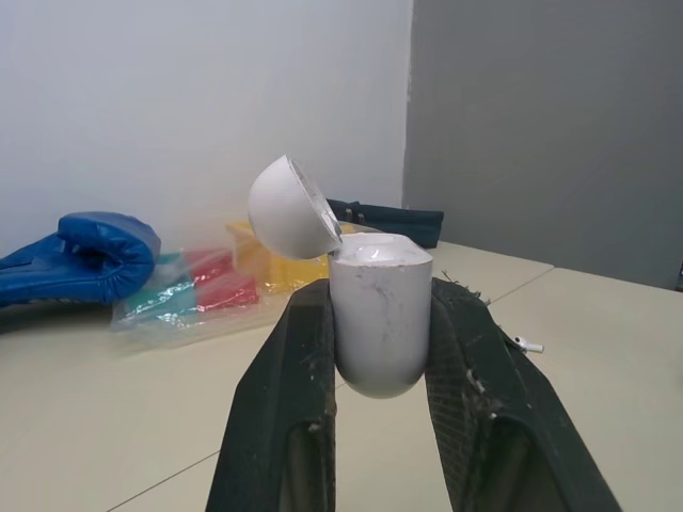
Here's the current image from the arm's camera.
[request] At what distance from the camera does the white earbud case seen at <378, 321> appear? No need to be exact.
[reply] Close to 8 centimeters.
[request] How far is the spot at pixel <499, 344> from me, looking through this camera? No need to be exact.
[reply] Around 7 centimeters.
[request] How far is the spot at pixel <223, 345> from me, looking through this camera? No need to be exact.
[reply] Close to 40 centimeters.
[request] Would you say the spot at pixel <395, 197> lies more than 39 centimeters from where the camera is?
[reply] Yes.
